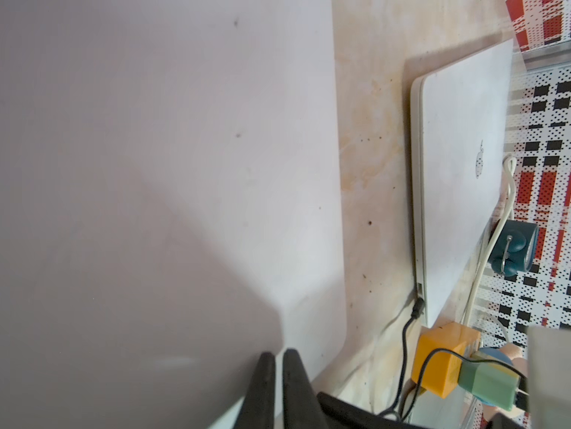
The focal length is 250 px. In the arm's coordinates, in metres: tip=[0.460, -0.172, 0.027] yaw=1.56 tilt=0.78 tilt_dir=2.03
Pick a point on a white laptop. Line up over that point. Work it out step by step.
White laptop: at (460, 97)
Going straight down, the gripper lands at: (274, 364)
Error right in the image ~ 0.201 m
Error up in the image ~ 0.128 m
Image right, in the arm's axes = (cos(yaw), sin(yaw)) = (cos(1.56), sin(1.56)) = (0.011, 1.000)
Image up, in the arm's axes = (-sin(yaw), cos(yaw)) = (-1.000, 0.011)
Move = error right * image right + error up * image up = 0.201 * (0.011, 1.000) + 0.128 * (-1.000, 0.011) = (-0.126, 0.202) m
New position = tip + move = (0.460, -0.172) + (-0.126, 0.202) = (0.334, 0.030) m
Length of the move = sqrt((-0.126)**2 + 0.202**2) = 0.238 m
Lined up already (within 0.02 m)? 0.238 >= 0.02, so no
